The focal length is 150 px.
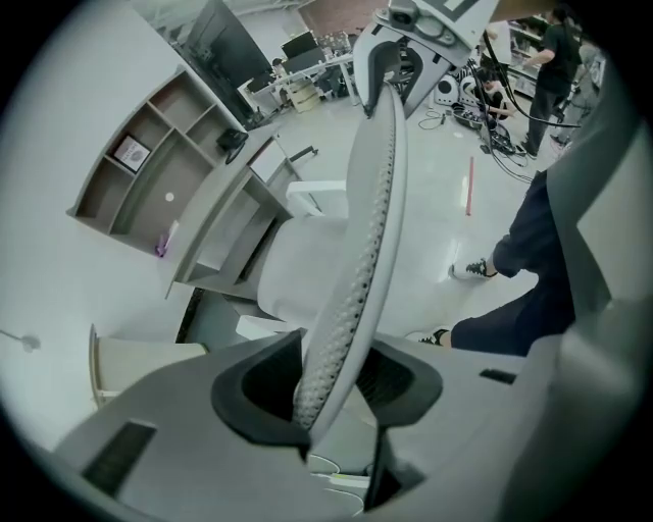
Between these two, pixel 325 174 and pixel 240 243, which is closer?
pixel 240 243

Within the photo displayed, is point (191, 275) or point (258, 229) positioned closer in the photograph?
point (191, 275)

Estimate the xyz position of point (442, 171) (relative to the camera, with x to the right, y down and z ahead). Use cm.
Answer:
(95.9, -69.9, 95.7)

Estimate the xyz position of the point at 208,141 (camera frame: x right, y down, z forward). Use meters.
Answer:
(-0.697, -0.718, 0.670)

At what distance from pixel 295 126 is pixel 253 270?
2.40 metres

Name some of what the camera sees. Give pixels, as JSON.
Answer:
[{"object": "backrest", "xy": [372, 205]}]

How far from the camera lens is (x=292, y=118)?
2.26 meters

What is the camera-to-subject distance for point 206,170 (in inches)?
29.29

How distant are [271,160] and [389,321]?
1087mm

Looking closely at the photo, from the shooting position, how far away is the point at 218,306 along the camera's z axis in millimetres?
941

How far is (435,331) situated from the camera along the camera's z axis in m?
0.63

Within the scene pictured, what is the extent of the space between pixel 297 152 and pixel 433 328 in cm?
220.1

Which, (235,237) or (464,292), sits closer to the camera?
(464,292)

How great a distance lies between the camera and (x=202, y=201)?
61.7 centimetres

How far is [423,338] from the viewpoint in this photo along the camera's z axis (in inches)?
25.18

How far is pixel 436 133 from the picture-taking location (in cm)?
108.9

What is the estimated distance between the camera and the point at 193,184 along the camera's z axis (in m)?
0.72

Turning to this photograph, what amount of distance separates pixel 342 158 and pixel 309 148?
0.43 meters
